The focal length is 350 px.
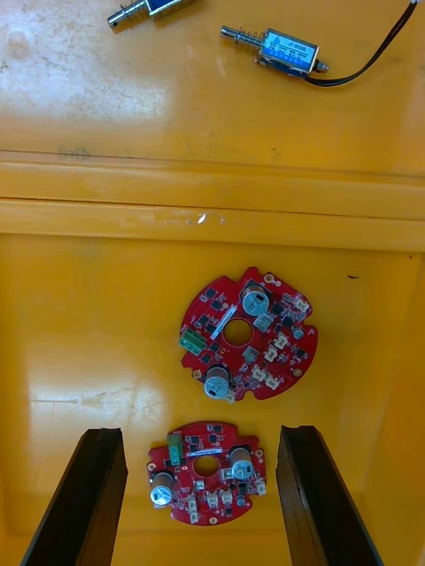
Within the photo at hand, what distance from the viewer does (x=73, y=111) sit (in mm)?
198

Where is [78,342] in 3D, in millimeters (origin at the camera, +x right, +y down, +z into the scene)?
(-87, 47, 240)

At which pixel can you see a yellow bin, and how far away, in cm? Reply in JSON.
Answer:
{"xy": [79, 291], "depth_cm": 22.9}

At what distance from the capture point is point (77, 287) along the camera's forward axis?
0.229 m

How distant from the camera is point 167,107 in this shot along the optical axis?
0.200 m

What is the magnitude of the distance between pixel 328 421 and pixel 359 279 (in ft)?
0.385

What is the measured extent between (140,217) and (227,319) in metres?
0.107

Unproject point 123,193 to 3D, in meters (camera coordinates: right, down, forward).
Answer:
(-0.035, -0.035, 0.151)

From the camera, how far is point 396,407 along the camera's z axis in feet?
0.859

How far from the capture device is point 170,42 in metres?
0.190

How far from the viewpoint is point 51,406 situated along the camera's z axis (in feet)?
0.837

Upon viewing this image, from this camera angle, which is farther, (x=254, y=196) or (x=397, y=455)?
(x=397, y=455)

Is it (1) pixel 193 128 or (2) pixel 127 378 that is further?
(2) pixel 127 378

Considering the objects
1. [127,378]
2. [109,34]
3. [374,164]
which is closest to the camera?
[109,34]

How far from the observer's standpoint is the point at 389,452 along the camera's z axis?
26.8cm

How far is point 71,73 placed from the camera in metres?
0.192

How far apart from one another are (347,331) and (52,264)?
8.16 inches

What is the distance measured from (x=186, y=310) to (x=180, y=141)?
108 mm
